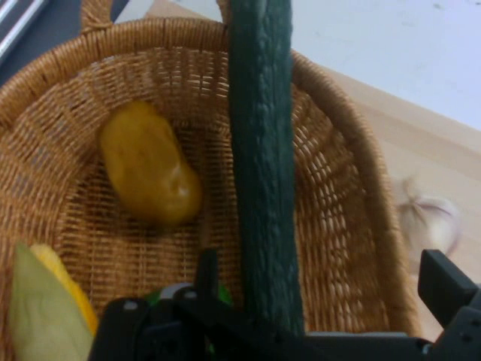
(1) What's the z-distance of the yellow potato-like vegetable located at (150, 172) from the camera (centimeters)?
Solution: About 28 centimeters from the camera.
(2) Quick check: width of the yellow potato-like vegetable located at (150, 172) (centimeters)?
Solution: About 5 centimeters across.
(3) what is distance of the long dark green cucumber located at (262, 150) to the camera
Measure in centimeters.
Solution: I'd say 26 centimeters.
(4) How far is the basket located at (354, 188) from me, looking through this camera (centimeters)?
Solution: That's 29 centimeters.
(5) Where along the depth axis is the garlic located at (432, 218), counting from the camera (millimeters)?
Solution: The depth is 304 millimeters.
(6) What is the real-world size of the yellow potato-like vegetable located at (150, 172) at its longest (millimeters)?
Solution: 86 millimeters end to end.
